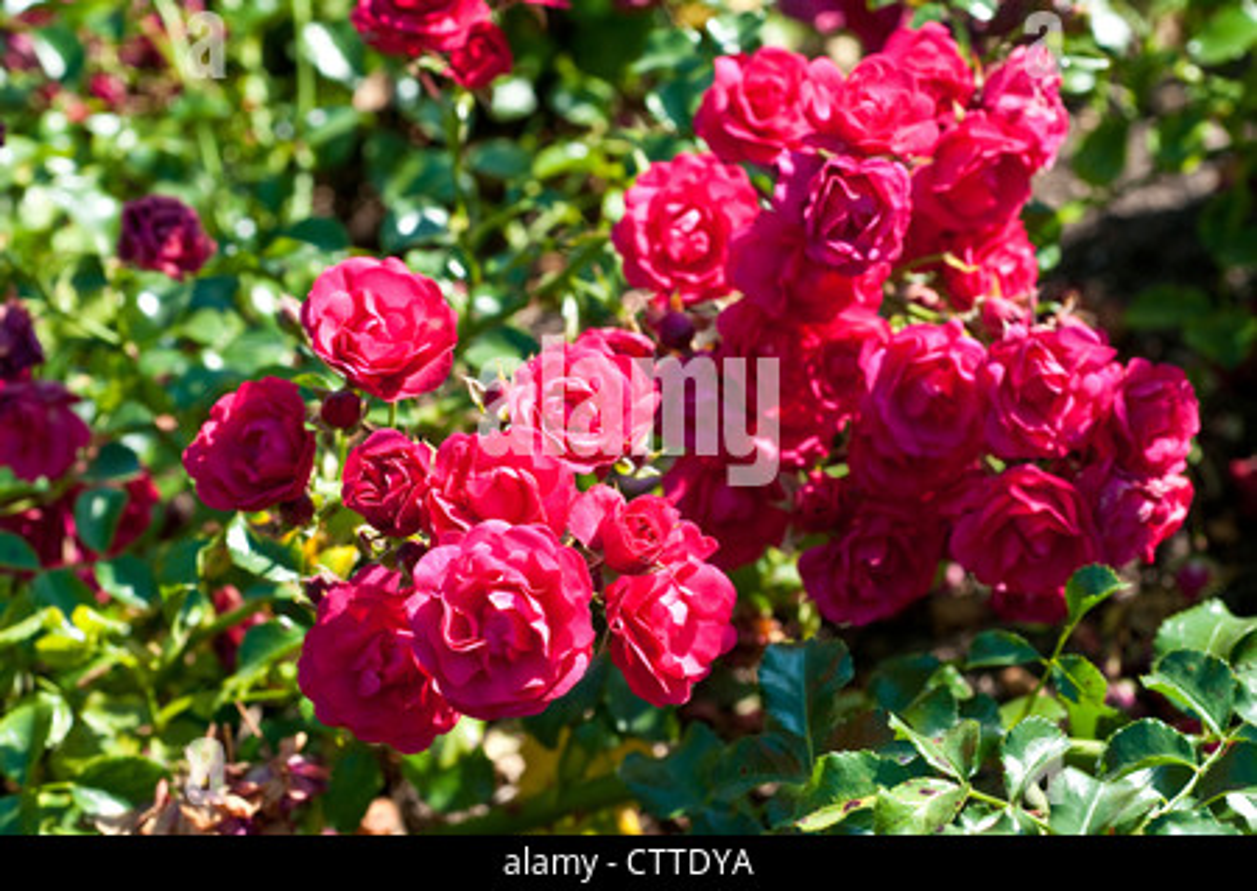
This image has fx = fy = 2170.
the pink rose bloom @ x=504, y=618 distance to camera: 583 millimeters
range to the green leaf @ x=805, y=691: 684 millimeters
range the green leaf @ x=805, y=691 to the dense flower bunch @ x=867, y=353: 108 millimeters
the dense flower bunch @ x=867, y=353 camera depth: 680 millimeters
distance camera to point x=967, y=384: 667 millimeters
point x=967, y=384 to the pink rose bloom @ x=504, y=618 dist: 174 millimeters
depth at point x=543, y=596: 590 millimeters
